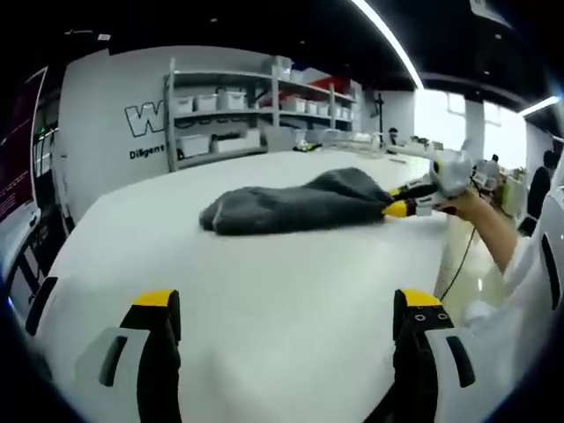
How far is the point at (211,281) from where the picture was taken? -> 197 mm
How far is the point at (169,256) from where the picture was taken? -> 237 mm
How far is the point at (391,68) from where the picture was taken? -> 3302 mm
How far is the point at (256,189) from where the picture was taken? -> 358 mm
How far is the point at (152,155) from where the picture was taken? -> 2032 mm
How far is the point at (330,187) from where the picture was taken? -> 329 mm
